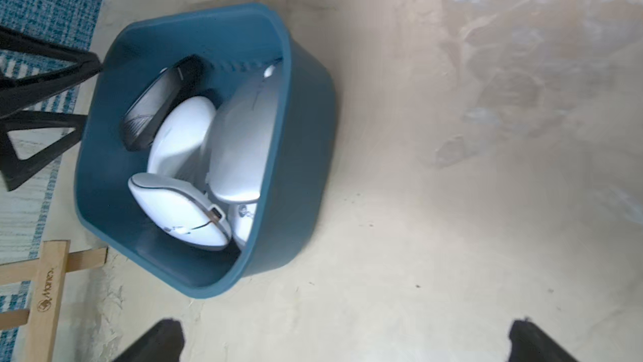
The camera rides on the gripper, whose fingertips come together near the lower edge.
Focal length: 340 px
[INFO] the teal storage box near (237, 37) horizontal side vs hand: left
[INFO] the white mouse near (174, 204) offset left or right of the fingertips: left: 113 millimetres
[INFO] the teal storage box z-depth: 257 millimetres
